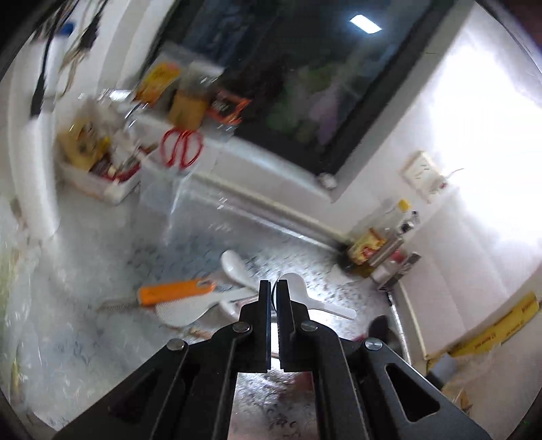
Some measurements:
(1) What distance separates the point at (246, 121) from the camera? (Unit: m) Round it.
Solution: 0.46 meters
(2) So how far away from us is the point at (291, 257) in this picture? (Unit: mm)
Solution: 471 millimeters
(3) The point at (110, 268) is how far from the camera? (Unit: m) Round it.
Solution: 0.24 meters
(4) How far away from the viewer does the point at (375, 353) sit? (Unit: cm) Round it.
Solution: 6 centimeters
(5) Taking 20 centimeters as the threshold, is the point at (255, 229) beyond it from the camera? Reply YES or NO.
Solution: YES
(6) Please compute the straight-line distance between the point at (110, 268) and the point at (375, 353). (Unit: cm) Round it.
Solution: 33 centimeters
